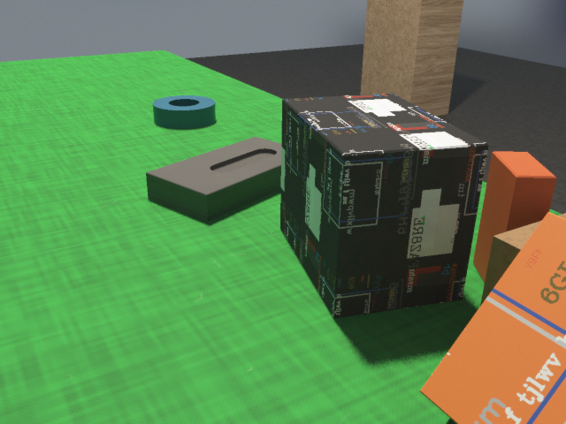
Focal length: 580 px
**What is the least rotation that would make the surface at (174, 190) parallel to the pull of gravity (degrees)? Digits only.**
0

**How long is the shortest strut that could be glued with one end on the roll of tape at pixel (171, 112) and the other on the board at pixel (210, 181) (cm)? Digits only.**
11.0

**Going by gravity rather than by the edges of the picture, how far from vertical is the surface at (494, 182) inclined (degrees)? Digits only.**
0

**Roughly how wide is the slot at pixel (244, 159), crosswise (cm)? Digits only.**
1.9

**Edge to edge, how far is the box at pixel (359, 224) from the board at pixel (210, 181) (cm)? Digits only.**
4.4

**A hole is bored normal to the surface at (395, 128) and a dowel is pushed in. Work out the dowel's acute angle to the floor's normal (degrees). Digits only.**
0

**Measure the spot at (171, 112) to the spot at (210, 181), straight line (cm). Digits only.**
20.4

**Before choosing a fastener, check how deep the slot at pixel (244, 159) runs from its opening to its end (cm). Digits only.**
0.4

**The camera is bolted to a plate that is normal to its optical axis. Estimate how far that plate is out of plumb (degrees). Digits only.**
25

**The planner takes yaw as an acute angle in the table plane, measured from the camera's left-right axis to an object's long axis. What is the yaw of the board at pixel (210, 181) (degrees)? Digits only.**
51

